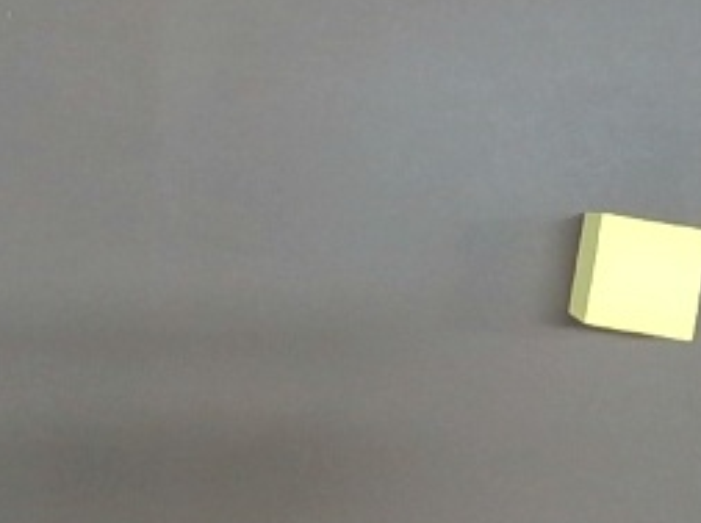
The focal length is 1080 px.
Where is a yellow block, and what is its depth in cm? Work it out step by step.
Location: (638, 269)
Edge pixels: (630, 329), (648, 223)
Size in pixels = √((648 - 630)² + (329 - 223)²) = 108 px
True size ≈ 5.9 cm
Distance from the camera = focal length × true size / size in pixels = 1080 × 5.9 / 108 = 59.0 cm
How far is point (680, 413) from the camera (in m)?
0.645
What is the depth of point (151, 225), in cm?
65.6
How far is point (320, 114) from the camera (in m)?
0.651
